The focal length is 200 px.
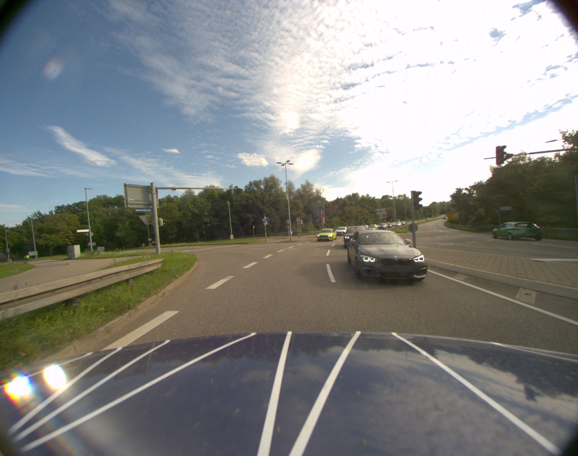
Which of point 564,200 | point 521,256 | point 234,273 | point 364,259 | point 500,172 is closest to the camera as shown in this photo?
point 364,259

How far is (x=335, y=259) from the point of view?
1050 centimetres

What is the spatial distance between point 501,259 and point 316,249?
9.86m

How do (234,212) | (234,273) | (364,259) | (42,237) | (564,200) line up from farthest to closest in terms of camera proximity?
(42,237), (234,212), (564,200), (234,273), (364,259)

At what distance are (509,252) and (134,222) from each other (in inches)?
3070

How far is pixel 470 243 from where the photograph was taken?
15.1 m

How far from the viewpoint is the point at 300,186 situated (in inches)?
2511

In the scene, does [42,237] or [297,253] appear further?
[42,237]

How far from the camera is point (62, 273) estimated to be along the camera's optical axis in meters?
9.13

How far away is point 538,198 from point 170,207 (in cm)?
6291

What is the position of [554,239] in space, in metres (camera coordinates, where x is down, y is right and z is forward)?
(0.75, 20.63, 15.81)

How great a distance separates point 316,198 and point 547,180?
176 feet

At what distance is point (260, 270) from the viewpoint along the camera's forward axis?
823cm

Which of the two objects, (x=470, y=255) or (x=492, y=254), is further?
(x=492, y=254)

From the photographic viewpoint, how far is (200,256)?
47.8ft

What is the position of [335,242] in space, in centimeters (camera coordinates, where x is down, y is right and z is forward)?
(132, 502, 2223)

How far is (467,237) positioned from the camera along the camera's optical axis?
21268 mm

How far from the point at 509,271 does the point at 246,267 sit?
9066mm

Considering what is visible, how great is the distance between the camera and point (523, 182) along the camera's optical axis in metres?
26.2

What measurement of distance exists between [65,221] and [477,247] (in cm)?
11856

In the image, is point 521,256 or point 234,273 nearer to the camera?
point 234,273

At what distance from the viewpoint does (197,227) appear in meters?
56.3

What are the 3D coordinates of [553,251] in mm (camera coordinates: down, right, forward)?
(1076, 13402, 10320)
